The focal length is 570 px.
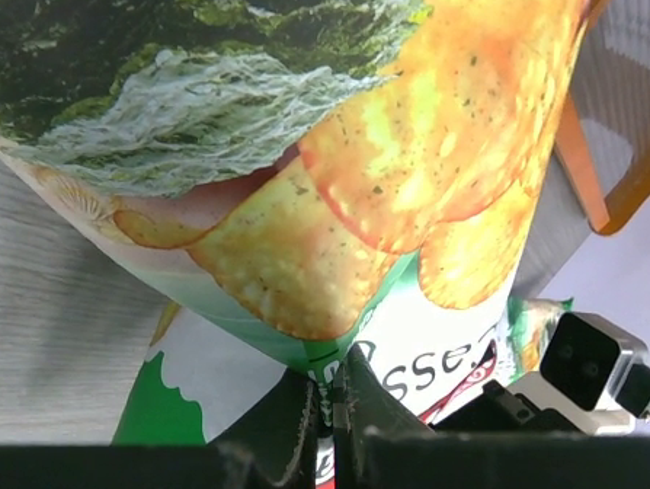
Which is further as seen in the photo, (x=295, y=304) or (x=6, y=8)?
(x=295, y=304)

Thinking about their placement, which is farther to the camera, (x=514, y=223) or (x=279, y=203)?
(x=514, y=223)

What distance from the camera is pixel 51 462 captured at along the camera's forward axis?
3.3cm

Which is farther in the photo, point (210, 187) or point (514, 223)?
point (514, 223)

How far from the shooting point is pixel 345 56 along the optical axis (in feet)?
0.273

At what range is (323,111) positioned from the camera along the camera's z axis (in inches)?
3.44

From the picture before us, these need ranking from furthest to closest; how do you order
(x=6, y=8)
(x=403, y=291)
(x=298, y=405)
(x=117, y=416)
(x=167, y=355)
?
1. (x=117, y=416)
2. (x=167, y=355)
3. (x=403, y=291)
4. (x=298, y=405)
5. (x=6, y=8)

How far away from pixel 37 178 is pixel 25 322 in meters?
0.121

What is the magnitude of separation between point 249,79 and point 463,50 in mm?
38

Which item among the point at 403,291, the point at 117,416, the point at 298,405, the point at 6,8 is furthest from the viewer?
the point at 117,416

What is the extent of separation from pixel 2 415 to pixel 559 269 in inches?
28.02

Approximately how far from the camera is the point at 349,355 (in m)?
0.125

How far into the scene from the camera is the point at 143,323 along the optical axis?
23.8cm

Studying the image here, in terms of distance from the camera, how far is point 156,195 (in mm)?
92

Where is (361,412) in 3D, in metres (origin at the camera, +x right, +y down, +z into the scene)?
(0.006, 0.027, 0.091)

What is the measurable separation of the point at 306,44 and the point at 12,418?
204 millimetres

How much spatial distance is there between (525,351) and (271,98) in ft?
2.012

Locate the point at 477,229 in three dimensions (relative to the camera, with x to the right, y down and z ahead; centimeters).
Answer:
(3.4, -0.3, 12.7)

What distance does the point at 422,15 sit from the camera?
0.087 m

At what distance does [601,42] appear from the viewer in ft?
1.238

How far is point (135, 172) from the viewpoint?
0.089m

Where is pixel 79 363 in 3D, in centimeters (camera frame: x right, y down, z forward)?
(-9.7, 4.7, 22.6)

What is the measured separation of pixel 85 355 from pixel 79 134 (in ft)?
0.537
